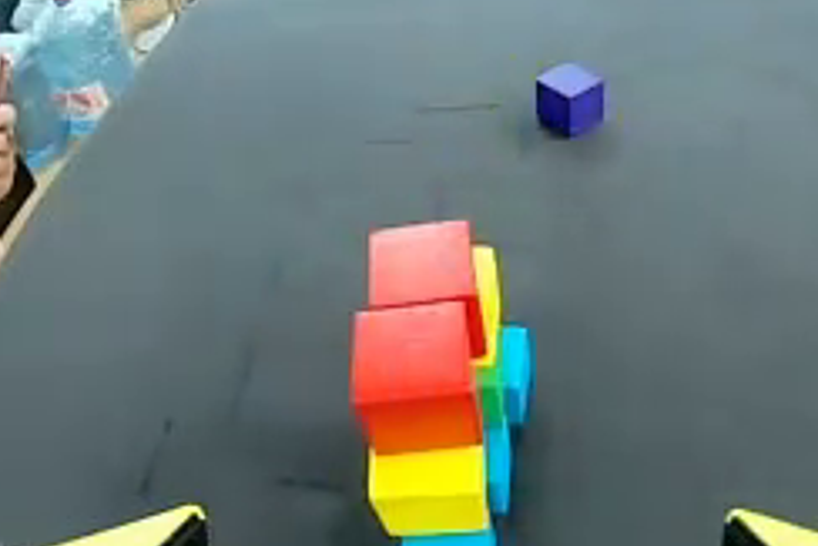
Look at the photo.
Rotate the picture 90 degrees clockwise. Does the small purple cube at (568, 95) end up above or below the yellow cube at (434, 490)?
Below
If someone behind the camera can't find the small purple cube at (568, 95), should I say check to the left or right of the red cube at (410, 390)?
Right
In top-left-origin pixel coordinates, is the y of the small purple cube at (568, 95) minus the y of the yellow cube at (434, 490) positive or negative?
Negative
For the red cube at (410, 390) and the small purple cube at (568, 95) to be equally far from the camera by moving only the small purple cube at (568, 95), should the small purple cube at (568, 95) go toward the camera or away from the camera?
Toward the camera
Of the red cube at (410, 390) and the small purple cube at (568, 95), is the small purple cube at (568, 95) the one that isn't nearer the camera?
Yes
